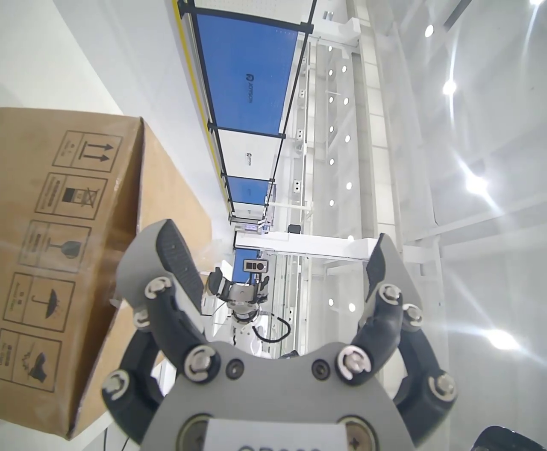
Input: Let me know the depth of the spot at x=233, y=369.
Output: 62 mm.
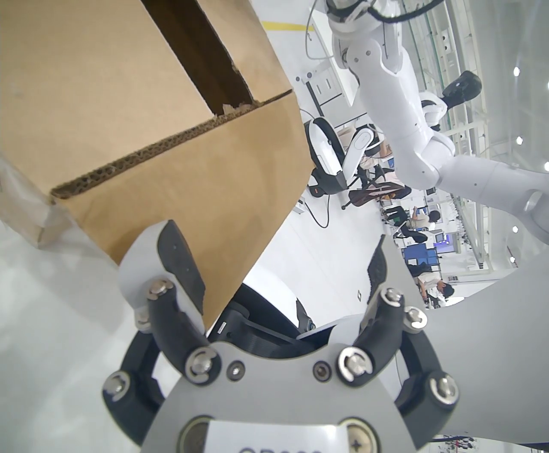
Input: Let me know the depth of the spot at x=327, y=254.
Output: 2208 mm.
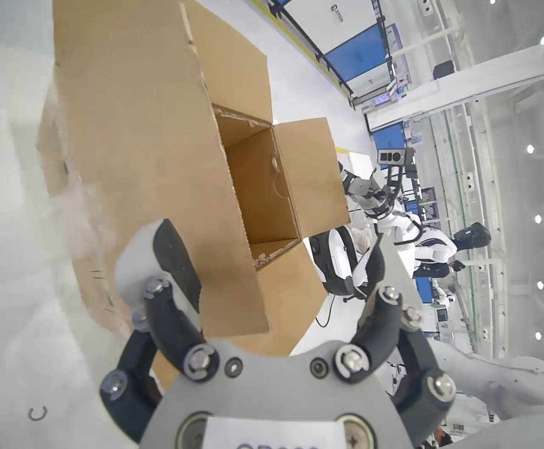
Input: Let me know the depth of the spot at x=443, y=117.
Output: 5094 mm.
